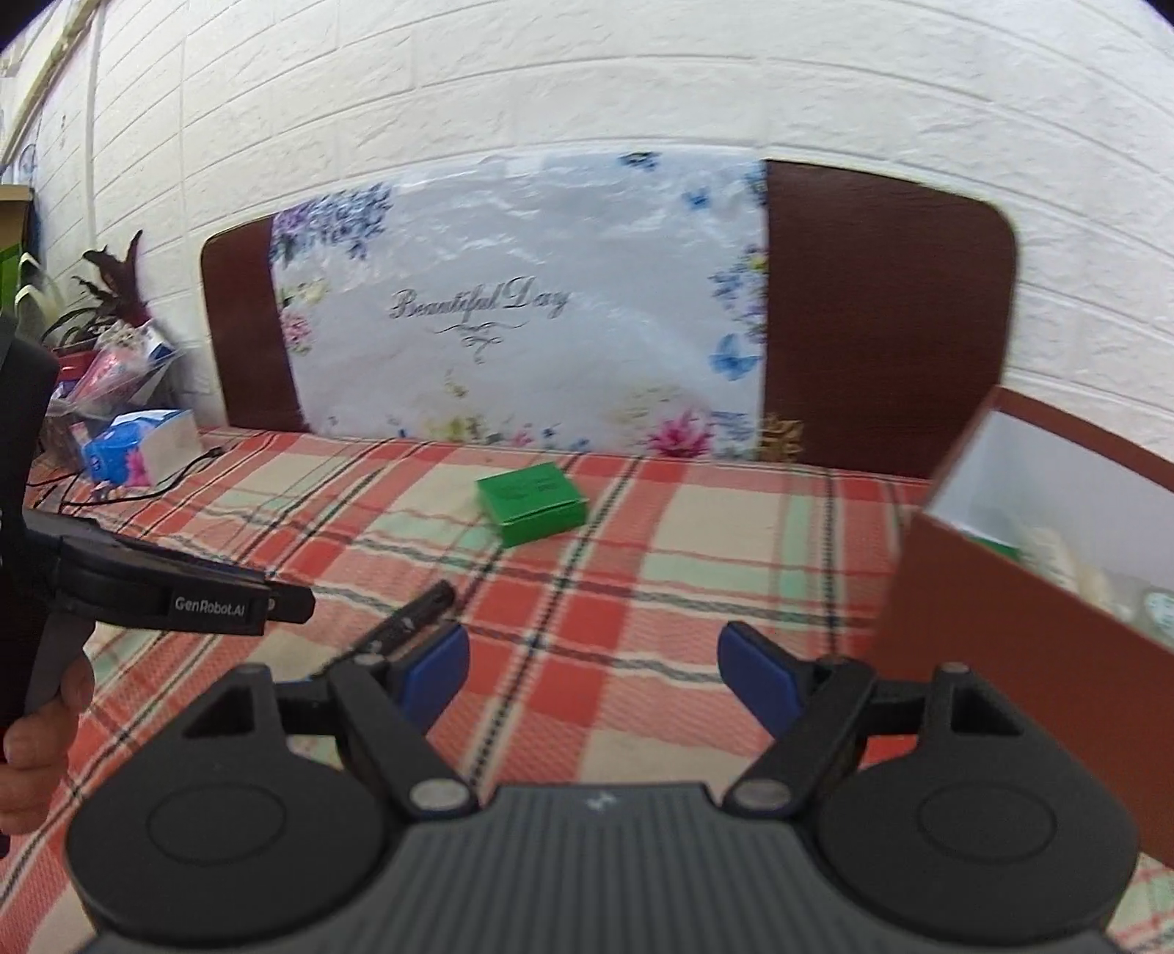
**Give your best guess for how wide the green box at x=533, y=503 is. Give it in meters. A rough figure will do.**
0.06 m.

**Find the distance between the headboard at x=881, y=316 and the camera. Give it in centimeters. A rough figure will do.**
35 cm.

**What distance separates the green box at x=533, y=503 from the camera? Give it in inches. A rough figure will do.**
13 in.

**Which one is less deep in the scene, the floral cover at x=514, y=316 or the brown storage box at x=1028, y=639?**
The brown storage box.

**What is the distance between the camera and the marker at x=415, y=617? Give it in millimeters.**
271 mm.

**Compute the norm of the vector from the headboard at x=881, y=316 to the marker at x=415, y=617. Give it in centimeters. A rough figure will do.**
37 cm.

